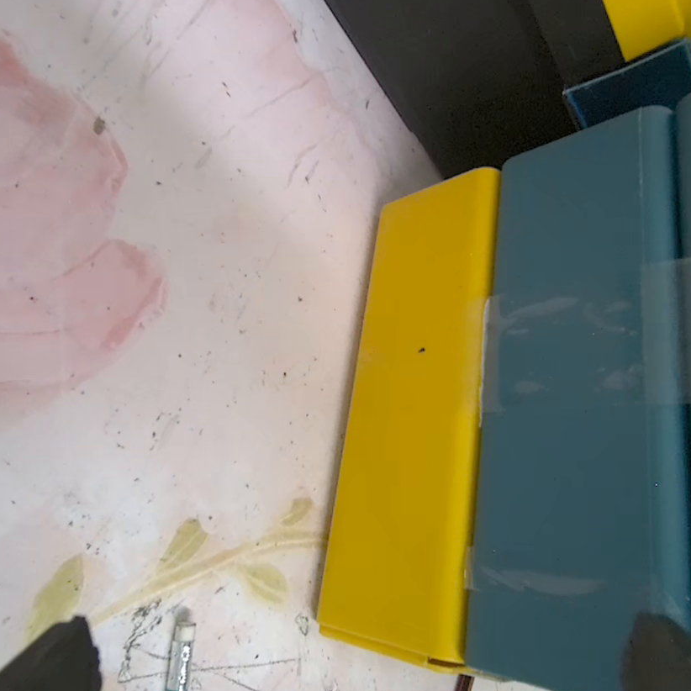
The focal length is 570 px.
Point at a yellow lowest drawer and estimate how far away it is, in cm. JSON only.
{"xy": [392, 607], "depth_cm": 22.4}
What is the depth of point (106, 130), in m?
0.210
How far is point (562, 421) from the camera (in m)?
0.206
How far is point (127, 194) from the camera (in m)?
0.214
